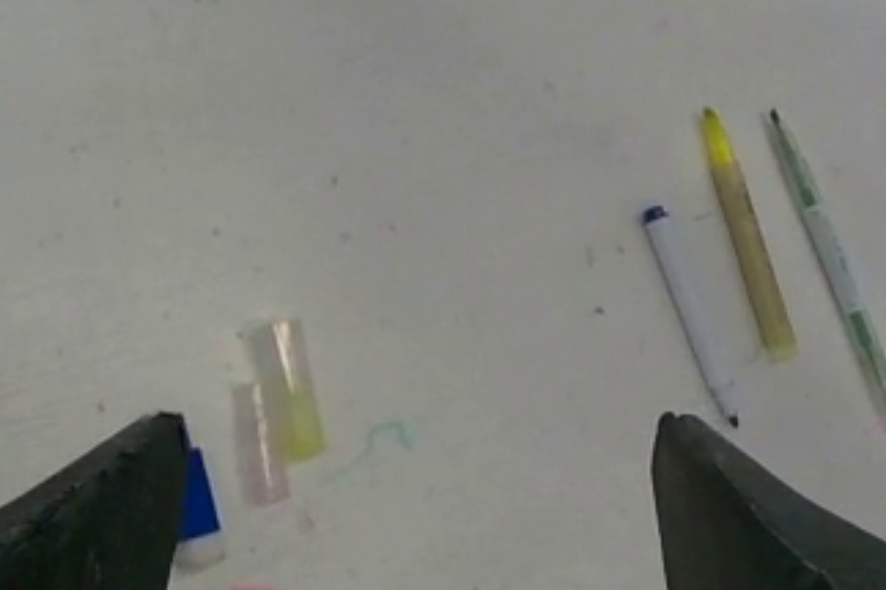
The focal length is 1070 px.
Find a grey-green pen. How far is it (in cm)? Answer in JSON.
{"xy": [837, 270], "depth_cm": 45.2}
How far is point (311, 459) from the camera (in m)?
0.309
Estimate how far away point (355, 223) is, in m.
0.339
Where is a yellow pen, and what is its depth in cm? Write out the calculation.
Pixel: (741, 231)
Edges: (705, 107), (784, 359)
Size in the image = sqrt((784 - 705)^2 + (359 - 107)^2) = 264 px
Real size: about 10.6 cm
Depth = focal length * real size / size in the image = 1070 * 10.6 / 264 = 43.0 cm
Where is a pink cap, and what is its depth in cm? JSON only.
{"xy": [250, 445], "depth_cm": 29.8}
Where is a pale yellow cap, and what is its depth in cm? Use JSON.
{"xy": [289, 388], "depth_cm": 30.4}
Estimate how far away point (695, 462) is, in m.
0.126
